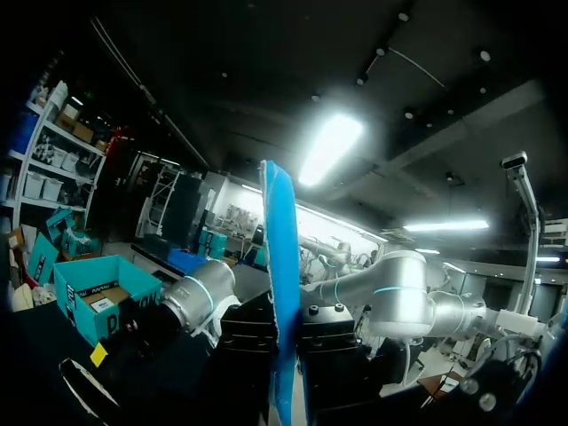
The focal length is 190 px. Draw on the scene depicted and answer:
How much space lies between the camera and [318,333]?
71 mm

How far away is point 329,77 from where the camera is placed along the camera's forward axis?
4.027 ft

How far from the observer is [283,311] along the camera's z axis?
0.073 metres

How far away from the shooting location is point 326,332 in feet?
0.235

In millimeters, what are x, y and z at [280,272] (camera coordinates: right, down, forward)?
(-1, 25, 74)

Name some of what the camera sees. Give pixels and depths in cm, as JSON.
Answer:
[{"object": "insole", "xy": [282, 294], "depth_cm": 7.4}]

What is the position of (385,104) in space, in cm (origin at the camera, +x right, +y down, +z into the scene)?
(87.2, -92.2, 124.0)

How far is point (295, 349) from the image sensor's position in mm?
75

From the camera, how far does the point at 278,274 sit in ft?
0.243

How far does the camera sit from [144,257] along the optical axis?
104.8cm

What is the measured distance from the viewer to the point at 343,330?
0.072 meters

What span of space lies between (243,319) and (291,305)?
0.024m
